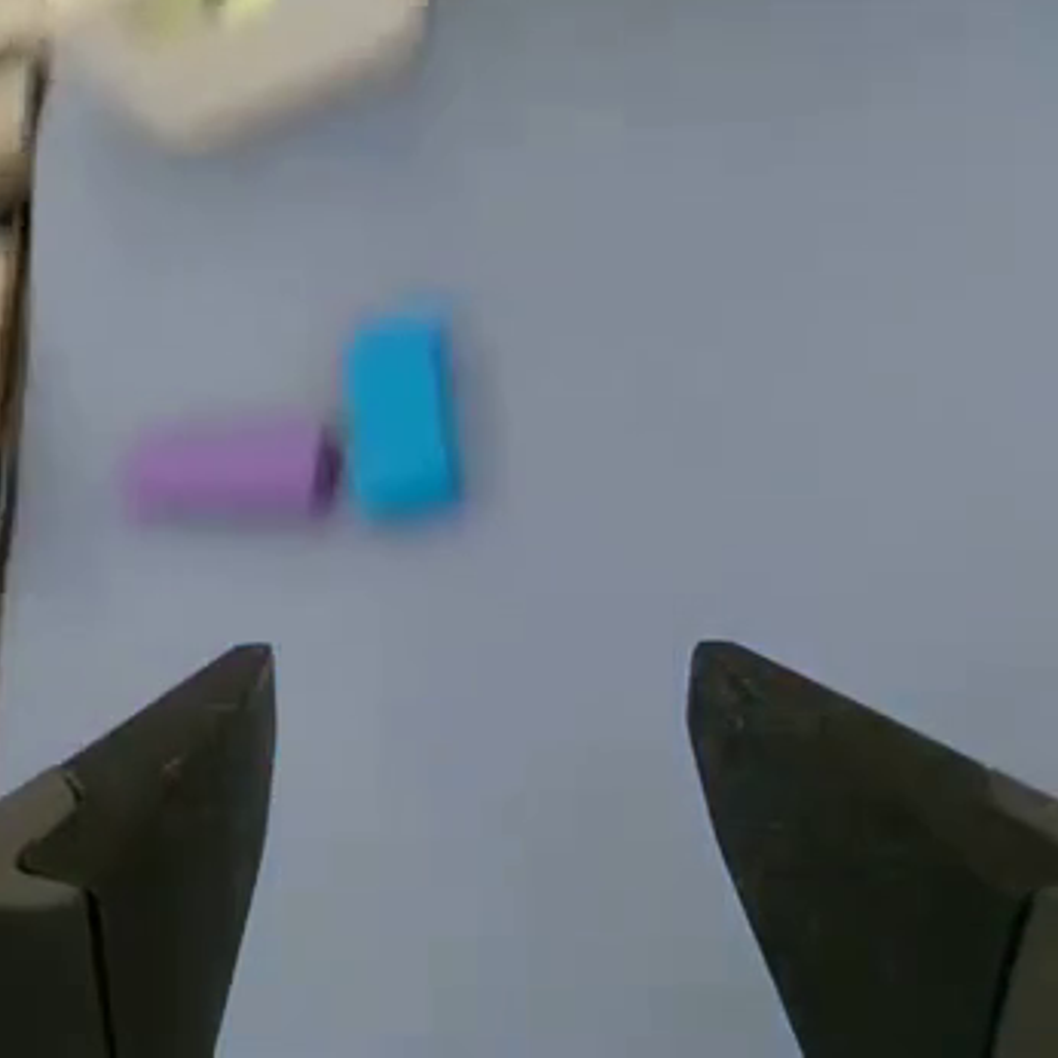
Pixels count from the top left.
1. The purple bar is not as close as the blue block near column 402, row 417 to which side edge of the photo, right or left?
right
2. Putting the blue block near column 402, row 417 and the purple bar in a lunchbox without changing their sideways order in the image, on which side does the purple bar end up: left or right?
left
